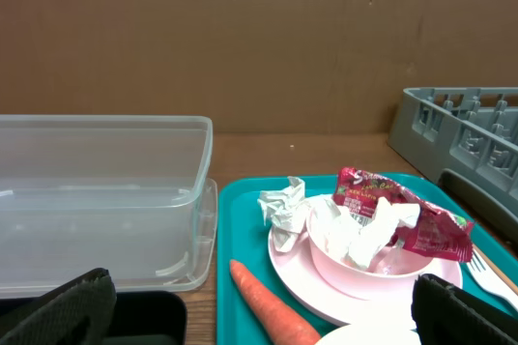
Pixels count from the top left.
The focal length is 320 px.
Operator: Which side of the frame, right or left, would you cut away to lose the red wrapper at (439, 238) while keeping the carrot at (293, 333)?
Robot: Right.
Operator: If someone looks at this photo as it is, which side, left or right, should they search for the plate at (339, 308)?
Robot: Right.
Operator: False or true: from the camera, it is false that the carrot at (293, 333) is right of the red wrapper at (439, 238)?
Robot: True.
